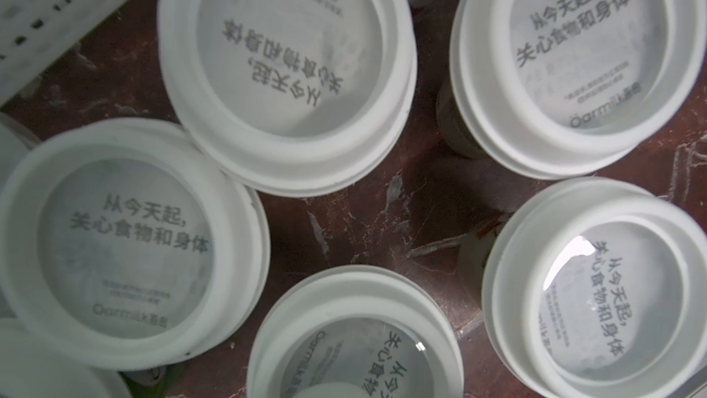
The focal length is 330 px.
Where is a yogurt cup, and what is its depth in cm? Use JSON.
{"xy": [132, 237], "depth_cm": 10.2}
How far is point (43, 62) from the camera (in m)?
0.15
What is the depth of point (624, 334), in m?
0.12
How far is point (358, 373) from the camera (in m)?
0.11
